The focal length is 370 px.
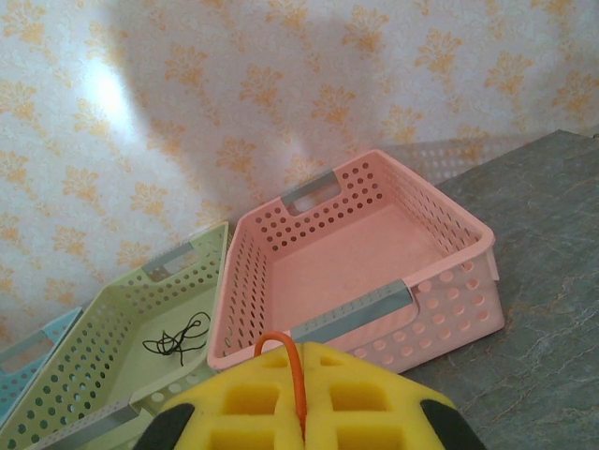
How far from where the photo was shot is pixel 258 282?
1.415 ft

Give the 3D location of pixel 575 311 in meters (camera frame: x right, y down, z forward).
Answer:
(0.188, 0.062, 0.250)

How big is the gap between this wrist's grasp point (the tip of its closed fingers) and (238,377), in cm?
2.4

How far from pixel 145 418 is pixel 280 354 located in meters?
0.244

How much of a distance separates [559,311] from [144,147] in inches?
19.00

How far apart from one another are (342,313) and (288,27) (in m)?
0.355

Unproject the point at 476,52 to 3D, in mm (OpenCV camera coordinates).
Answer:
(213, -208, 444)

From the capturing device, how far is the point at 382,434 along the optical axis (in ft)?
0.193

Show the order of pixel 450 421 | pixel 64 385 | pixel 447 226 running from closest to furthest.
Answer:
pixel 450 421, pixel 447 226, pixel 64 385

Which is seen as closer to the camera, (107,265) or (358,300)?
(358,300)

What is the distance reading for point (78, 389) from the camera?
0.392 m

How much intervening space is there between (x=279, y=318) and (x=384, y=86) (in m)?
0.309

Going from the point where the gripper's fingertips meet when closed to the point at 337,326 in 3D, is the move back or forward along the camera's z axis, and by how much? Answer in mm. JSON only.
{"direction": "forward", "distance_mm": 136}

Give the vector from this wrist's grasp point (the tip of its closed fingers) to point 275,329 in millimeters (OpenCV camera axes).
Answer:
(-30, 78, 293)

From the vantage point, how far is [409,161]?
496 mm

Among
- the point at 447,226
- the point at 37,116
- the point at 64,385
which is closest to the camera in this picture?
the point at 447,226

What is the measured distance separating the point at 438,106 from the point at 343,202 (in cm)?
17.4

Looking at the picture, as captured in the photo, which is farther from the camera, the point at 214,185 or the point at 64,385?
the point at 214,185

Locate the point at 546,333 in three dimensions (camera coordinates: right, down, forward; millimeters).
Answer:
(165, 76, 247)

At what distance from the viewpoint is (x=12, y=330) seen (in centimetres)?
60.0

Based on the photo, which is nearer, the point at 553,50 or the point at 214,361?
the point at 214,361

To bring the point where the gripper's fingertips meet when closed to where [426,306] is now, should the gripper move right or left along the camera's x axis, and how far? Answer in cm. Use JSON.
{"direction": "right", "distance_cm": 8.0}

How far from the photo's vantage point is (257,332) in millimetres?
351

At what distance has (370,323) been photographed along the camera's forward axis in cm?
23.7

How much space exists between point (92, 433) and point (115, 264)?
0.337 meters

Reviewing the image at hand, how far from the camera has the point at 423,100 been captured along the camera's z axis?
0.466 meters

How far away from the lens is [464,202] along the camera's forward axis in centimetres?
43.2
